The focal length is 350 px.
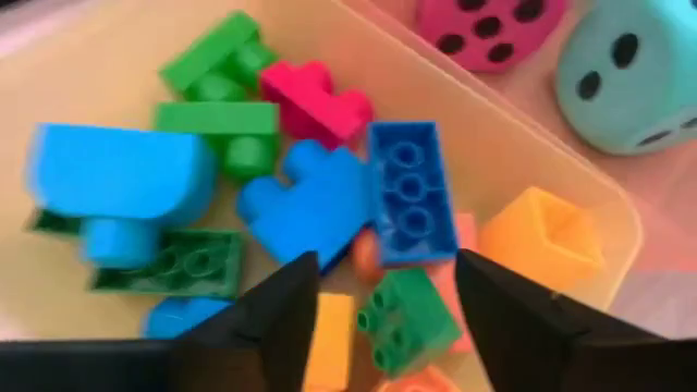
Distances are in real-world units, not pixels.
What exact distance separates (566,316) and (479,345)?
0.101ft

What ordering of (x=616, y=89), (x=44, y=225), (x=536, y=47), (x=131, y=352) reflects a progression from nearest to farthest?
1. (x=131, y=352)
2. (x=44, y=225)
3. (x=616, y=89)
4. (x=536, y=47)

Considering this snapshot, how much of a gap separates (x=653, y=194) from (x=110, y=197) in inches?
11.93

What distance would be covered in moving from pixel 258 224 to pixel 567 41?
0.720ft

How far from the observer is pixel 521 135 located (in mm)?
157

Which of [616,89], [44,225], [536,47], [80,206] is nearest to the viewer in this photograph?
[80,206]

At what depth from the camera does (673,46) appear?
0.17m

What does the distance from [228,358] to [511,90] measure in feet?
0.83

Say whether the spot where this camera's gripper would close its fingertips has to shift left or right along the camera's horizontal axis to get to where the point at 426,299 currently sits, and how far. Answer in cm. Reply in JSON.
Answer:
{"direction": "right", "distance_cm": 2.0}

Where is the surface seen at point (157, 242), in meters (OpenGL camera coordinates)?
(-0.091, -0.020, -0.164)

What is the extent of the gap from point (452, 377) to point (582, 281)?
0.247ft

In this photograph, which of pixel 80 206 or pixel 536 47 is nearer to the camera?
pixel 80 206

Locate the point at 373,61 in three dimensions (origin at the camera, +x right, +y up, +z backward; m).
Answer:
(0.011, 0.073, -0.186)

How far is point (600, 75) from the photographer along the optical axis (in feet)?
0.66

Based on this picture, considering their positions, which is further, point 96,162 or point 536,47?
point 536,47

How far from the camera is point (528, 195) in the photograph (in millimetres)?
153

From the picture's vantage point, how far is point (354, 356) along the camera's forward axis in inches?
6.85

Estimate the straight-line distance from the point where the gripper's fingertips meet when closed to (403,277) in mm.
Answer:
41

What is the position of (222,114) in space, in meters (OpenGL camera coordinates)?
(-0.069, 0.046, -0.190)

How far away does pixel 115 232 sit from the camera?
0.489 ft

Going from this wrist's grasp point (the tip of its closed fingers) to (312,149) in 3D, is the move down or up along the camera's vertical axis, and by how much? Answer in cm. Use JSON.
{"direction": "up", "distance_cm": 4.6}

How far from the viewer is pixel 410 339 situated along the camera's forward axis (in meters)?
0.14

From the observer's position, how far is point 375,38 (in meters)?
0.18

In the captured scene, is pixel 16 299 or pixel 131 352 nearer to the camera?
pixel 131 352

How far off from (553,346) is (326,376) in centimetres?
11.2

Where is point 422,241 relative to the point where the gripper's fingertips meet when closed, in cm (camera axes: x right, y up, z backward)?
(2.0, 0.1, -4.2)

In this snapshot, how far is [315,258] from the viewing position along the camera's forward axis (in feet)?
0.32
